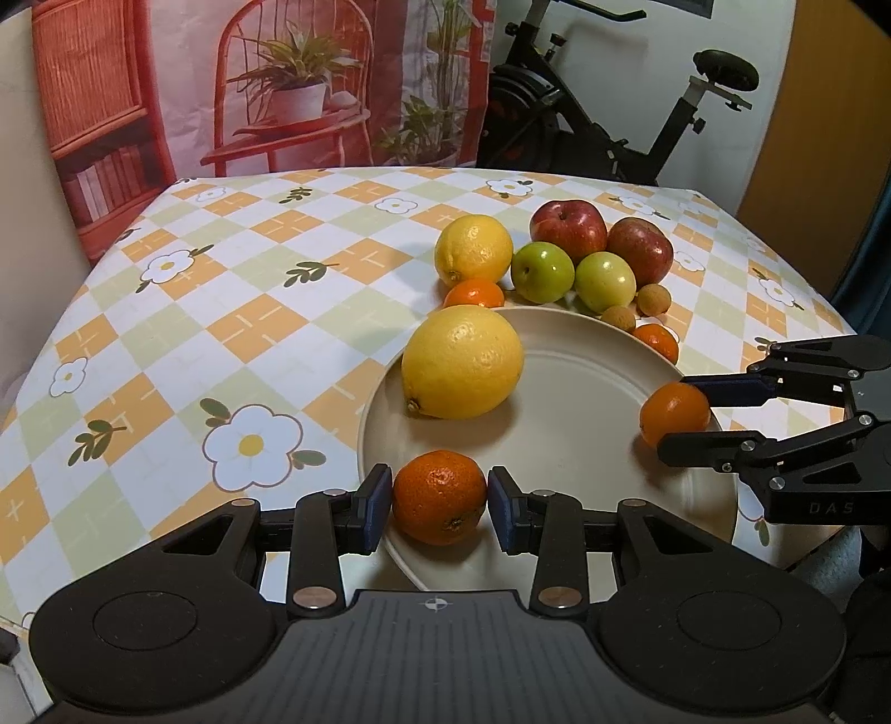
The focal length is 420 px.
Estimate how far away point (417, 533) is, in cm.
14.8
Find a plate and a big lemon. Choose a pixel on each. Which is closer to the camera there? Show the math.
Plate: pixel (564, 431), depth: about 22.1 cm
Big lemon: pixel (462, 360), depth: about 18.7 cm
Compare the depths: 18.7 < 22.1
Closer to the camera: big lemon
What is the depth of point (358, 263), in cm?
32.7
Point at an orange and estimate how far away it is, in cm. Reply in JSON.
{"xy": [440, 488], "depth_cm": 14.5}
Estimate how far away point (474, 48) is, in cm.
98.8
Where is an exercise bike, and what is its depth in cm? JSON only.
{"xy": [524, 137], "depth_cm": 125.8}
